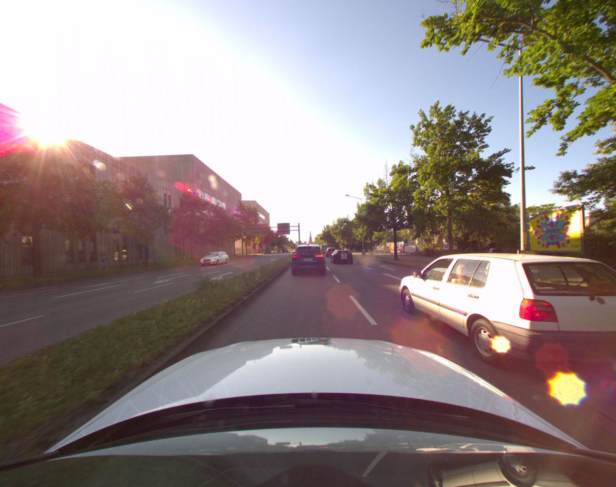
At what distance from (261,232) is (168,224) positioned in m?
36.9

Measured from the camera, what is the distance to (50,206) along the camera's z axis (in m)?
15.1

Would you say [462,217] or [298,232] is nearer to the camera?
[462,217]

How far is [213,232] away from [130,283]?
3562 cm

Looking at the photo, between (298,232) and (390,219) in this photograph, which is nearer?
(390,219)

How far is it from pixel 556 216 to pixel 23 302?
27.5 m

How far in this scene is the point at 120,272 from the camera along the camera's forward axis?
2060cm

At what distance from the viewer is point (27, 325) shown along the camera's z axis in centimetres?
523

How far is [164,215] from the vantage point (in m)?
25.0

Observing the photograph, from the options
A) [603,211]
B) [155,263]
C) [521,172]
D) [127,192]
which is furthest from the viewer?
[155,263]

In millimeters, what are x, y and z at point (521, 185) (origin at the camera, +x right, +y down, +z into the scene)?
(8804, -2359, 9990)

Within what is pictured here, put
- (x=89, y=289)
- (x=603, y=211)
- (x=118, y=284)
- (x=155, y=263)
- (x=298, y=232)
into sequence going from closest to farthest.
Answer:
1. (x=89, y=289)
2. (x=118, y=284)
3. (x=603, y=211)
4. (x=155, y=263)
5. (x=298, y=232)

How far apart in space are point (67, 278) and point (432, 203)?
25.2m

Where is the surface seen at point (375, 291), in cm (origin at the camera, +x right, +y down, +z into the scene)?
(237, 165, 842)

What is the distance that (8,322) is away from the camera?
5.60 m

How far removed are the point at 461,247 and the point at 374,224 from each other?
10.5m

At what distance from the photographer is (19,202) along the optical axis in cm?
1314

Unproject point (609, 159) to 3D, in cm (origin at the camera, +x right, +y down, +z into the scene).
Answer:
(1461, -399, 1175)

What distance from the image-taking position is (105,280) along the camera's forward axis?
1593cm

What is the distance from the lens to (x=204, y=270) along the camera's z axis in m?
20.5

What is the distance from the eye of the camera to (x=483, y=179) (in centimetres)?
1358

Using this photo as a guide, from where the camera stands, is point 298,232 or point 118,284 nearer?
point 118,284

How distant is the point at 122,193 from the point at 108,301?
836 inches
